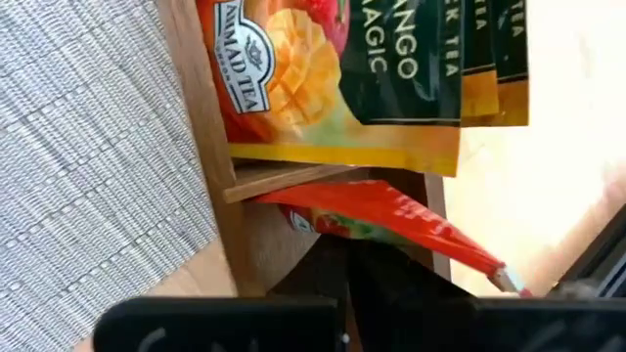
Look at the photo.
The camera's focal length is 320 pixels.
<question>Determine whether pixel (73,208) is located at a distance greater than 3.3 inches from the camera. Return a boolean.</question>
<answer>True</answer>
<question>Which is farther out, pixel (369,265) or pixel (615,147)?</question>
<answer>It's pixel (615,147).</answer>
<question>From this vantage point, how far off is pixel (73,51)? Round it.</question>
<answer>About 4 inches.</answer>
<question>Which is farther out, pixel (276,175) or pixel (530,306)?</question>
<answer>That would be pixel (276,175).</answer>
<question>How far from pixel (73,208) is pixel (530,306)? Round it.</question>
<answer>I'd say 5 inches.</answer>
